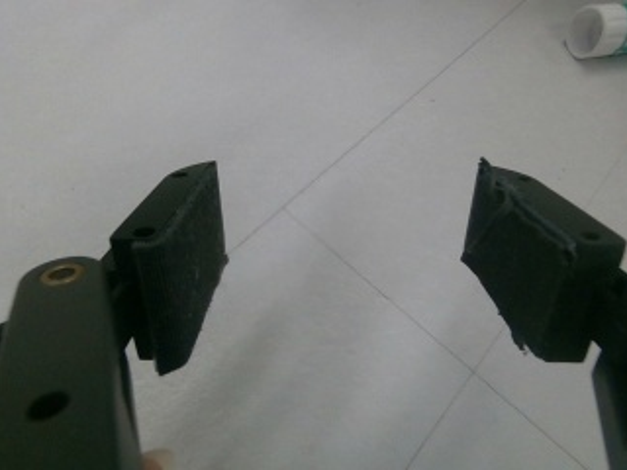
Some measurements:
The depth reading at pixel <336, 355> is 14.6 centimetres.
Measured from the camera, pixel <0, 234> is 15.6 centimetres away.
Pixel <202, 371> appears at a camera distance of 14.0 centimetres.
